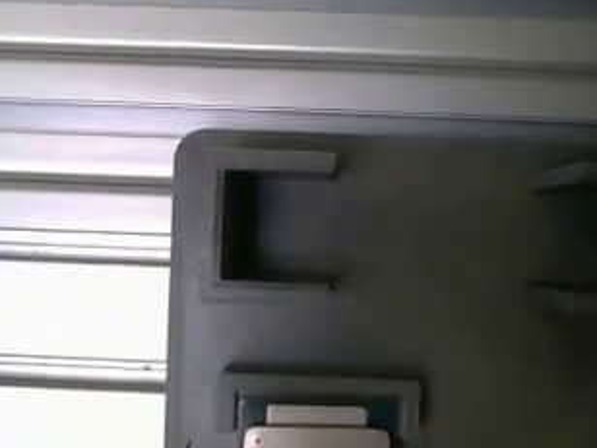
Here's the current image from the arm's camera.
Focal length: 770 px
### Give the depth of the surface at (338, 433) relative to the camera. Use mm. No need to be exact. Number only.
214

### how far away is the surface at (260, 410) from the camera in this shot
Use mm. No need to be exact. Number only.
218

### 100 mm: is the surface at (314, 179) farther than that from the camera?
yep

